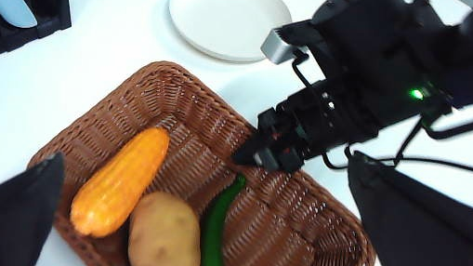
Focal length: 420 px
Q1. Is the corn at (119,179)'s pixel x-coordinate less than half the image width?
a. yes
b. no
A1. a.

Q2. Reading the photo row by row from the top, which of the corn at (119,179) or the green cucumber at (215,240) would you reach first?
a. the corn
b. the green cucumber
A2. a.

